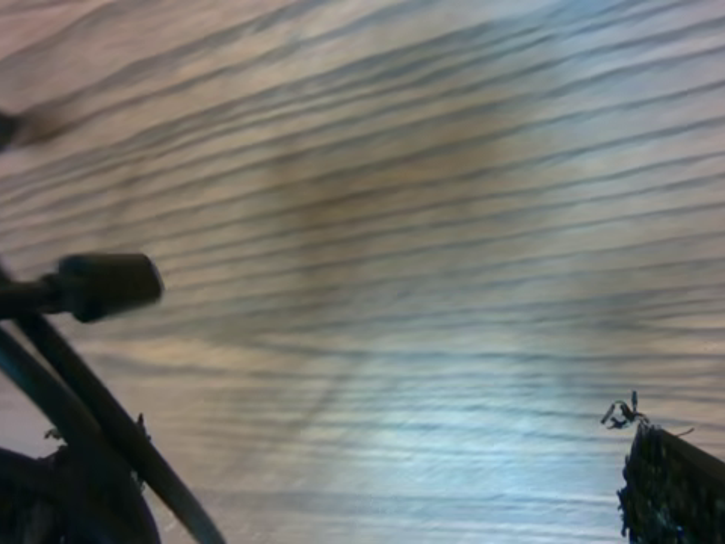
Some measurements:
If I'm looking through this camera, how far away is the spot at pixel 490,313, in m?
Roughly 0.166 m.
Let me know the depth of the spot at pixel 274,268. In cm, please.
Roughly 17.9 cm.
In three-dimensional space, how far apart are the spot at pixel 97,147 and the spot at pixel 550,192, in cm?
Roughly 15.7 cm.
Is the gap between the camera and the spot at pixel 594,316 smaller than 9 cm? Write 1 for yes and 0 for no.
0
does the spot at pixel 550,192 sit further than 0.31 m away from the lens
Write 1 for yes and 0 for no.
0
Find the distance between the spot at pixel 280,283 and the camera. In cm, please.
Roughly 18.0 cm.
